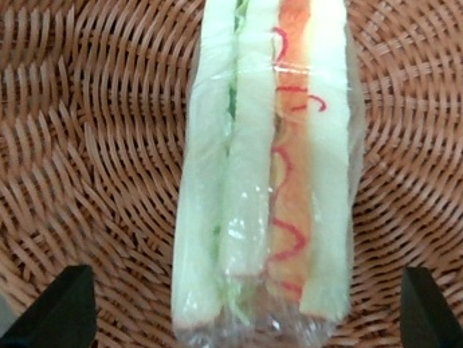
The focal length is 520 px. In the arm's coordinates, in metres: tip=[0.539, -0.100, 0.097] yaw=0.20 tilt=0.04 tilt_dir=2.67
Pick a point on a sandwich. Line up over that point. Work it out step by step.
Sandwich: pixel (267, 141)
Spot straight below the gripper: (252, 274)
Error right in the picture ≈ 0.006 m
Error up in the picture ≈ 0.045 m
Picture right, in the arm's axes = (cos(yaw), sin(yaw)) = (cos(0.20), sin(0.20)) = (0.980, 0.199)
Picture up, in the arm's axes = (-sin(yaw), cos(yaw)) = (-0.199, 0.980)
Move = error right × picture right + error up × picture up = 0.006 × (0.980, 0.199) + 0.045 × (-0.199, 0.980) = (-0.003, 0.045) m
Goal = tip + move = (0.539, -0.100) + (-0.003, 0.045) = (0.536, -0.055) m
Distance to move = √((-0.003)² + 0.045²) = 0.045 m
Lined up to begin with (within 0.02 m)? 0.045 ≥ 0.02, so no
